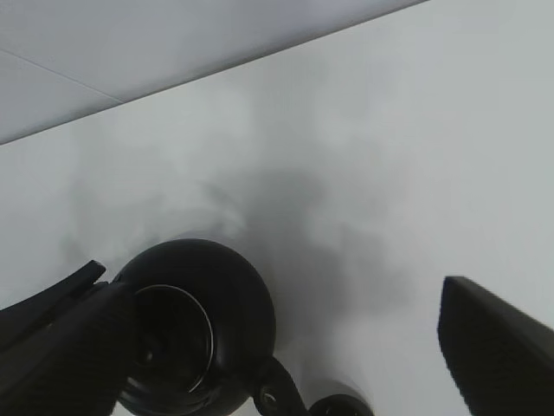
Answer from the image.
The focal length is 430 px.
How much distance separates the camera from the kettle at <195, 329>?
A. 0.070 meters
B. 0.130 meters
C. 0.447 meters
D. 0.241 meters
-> D
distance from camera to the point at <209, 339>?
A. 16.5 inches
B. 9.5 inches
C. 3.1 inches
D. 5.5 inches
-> B
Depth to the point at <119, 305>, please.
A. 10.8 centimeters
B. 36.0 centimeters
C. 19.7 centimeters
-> A
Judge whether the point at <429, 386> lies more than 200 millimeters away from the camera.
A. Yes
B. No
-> A
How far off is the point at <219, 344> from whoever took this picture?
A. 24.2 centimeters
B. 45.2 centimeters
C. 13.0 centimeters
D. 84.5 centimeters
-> A
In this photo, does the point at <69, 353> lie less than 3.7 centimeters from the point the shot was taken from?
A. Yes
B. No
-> B
